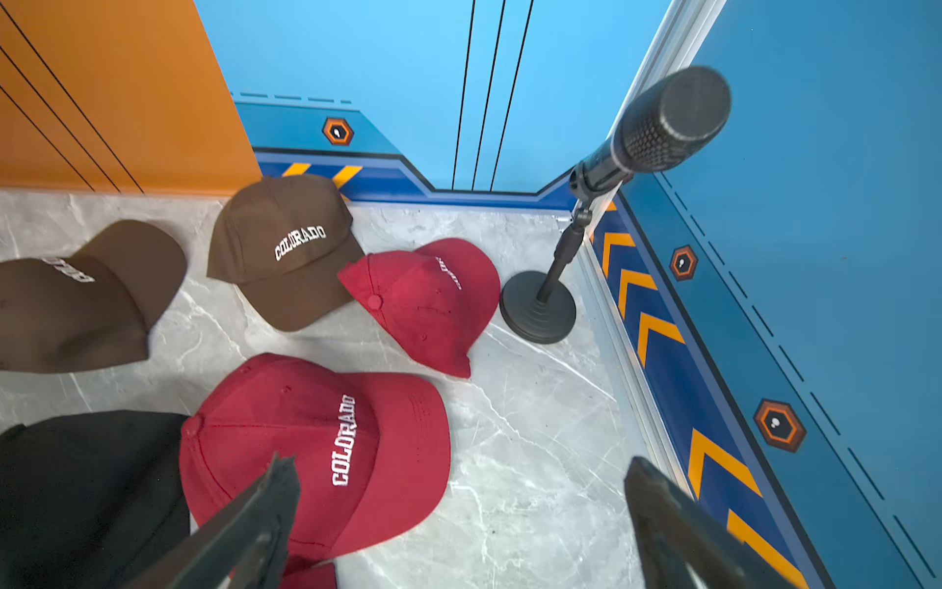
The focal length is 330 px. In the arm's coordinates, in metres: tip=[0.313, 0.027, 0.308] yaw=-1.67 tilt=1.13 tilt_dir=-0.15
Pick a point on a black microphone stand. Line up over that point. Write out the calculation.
Black microphone stand: pixel (537, 306)
Spot straight below the gripper: (429, 540)
Offset right in the picture ≈ 0.138 m
Offset up in the picture ≈ 0.260 m
Picture right, in the arm's axes = (cos(yaw), sin(yaw)) = (cos(-1.67), sin(-1.67)) = (-0.099, -0.995)
Picture up, in the arm's axes = (-sin(yaw), cos(yaw)) = (0.995, -0.099)
Move = offset right × picture right + offset up × picture up = 0.138 × (-0.099, -0.995) + 0.260 × (0.995, -0.099) = (0.245, -0.163) m
Target = tip + move = (0.313, 0.027) + (0.245, -0.163) = (0.558, -0.136) m
Distance to move = √(0.245² + (-0.163)²) = 0.294 m
Lined up before moving (within 0.02 m)? 0.294 ≥ 0.02, so no
